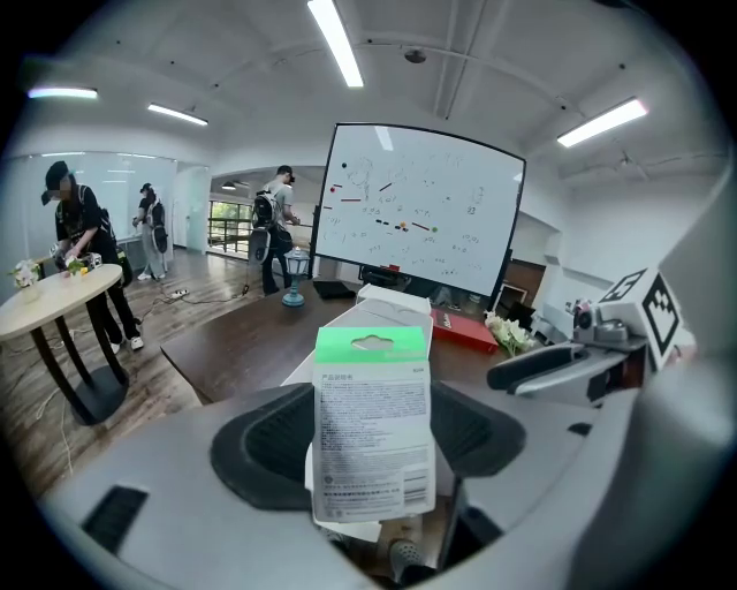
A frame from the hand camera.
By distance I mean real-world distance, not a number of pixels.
Give me the direct distance from the spot at (479, 373) to the spot at (290, 415). Tell me briefly. Somewhere around 482 mm.
Give a pixel on any small package, and its distance along the optical axis in mm. (375, 399), 85 mm
